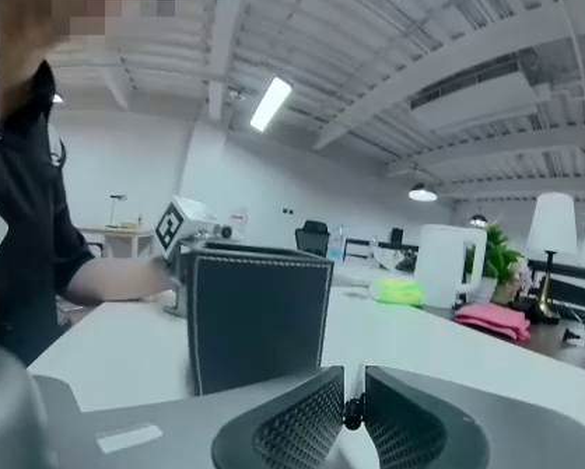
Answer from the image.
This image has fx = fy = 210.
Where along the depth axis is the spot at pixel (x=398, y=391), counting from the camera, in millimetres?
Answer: 60 mm.
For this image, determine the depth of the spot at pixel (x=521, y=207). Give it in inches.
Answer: 111.5 in.
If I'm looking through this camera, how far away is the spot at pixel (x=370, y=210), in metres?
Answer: 4.330 m.
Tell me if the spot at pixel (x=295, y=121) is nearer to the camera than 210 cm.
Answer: Nope.
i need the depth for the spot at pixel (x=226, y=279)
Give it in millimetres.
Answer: 120 mm.
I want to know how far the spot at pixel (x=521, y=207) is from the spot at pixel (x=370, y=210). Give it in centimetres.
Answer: 342.0 cm.
